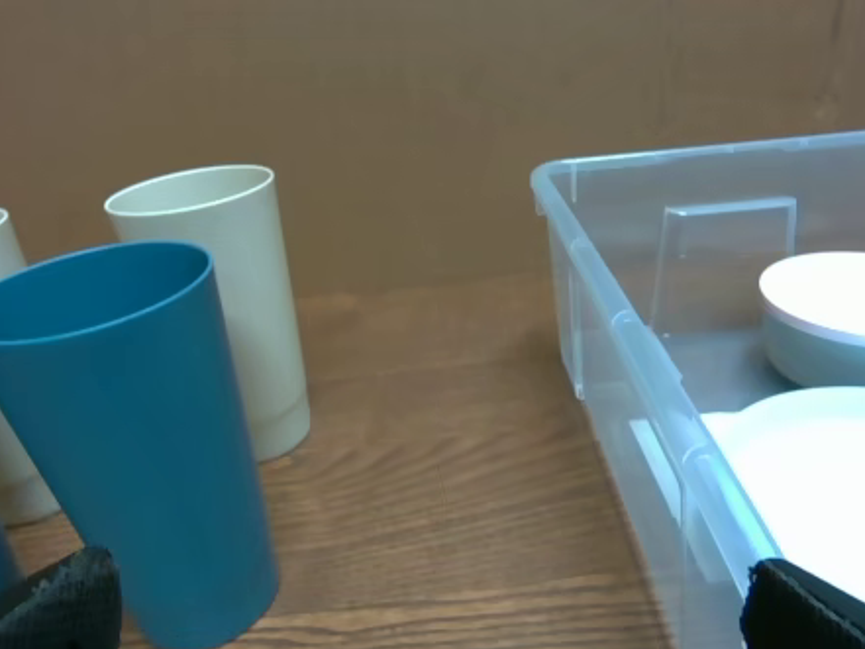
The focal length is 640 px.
What's the distance to the container at pixel (673,218) from the camera position? Answer in a sentence.
I'd say 0.435 meters.
What would a ruler say the blue cup at pixel (89,334) is, lengthwise? Tell me briefly.
About 0.177 meters, I think.
What's the actual width across the blue cup at pixel (89,334)? Answer in a sentence.
It measures about 0.076 meters.
From the container at pixel (673,218), how far is the blue cup at pixel (89,334)? Tell me briefly.
Roughly 0.369 meters in a straight line.
Work out how far the blue cup at pixel (89,334) is from the camera's viewpoint. Tell me briefly.
Maybe 0.199 meters.
